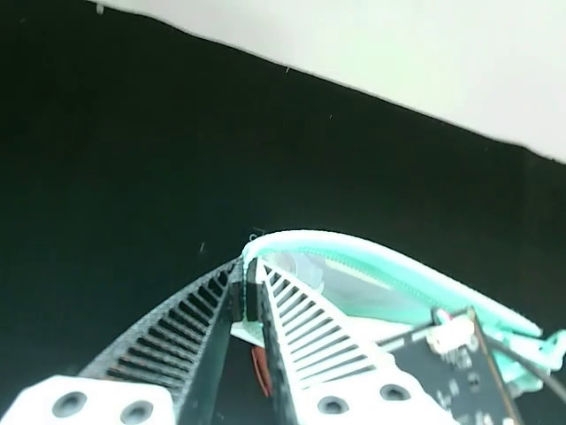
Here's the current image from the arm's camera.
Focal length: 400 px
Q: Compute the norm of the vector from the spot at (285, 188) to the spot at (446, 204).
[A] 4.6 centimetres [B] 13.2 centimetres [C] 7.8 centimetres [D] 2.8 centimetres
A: B
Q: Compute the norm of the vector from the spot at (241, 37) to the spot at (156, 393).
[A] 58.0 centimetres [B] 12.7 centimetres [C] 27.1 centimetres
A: C
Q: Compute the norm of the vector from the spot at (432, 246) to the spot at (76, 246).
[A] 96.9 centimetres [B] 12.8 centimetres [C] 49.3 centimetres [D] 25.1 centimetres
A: D
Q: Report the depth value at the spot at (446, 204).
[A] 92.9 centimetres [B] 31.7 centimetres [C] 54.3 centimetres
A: B
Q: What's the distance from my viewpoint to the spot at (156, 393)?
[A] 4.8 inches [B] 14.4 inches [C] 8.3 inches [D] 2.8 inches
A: D
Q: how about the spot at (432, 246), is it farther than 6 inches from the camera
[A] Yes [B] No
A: A
